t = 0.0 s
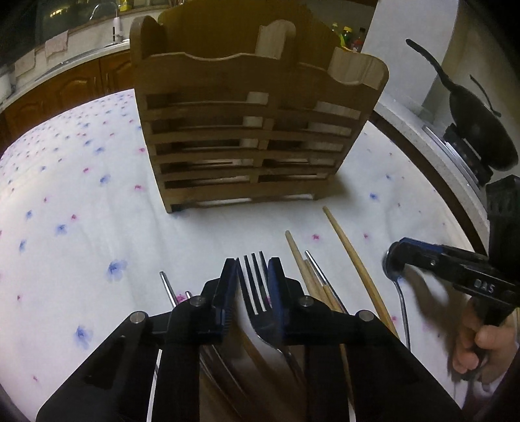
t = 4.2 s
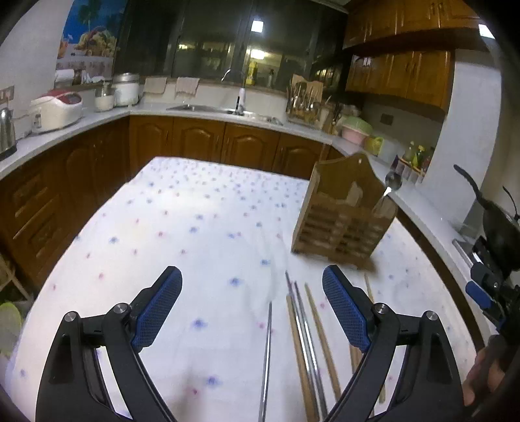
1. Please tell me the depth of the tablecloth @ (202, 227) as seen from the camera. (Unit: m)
0.335 m
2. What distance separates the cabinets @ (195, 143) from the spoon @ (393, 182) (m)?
1.188 m
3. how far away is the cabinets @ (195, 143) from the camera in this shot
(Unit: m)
1.218 m
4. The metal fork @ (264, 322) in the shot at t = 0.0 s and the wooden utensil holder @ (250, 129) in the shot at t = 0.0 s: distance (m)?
0.116 m
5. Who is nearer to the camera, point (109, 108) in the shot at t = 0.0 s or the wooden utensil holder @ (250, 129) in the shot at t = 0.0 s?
the wooden utensil holder @ (250, 129) in the shot at t = 0.0 s
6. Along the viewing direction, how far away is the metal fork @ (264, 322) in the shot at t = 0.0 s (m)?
0.113 m
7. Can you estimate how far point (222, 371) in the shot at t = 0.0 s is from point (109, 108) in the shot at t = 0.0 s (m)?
0.367 m
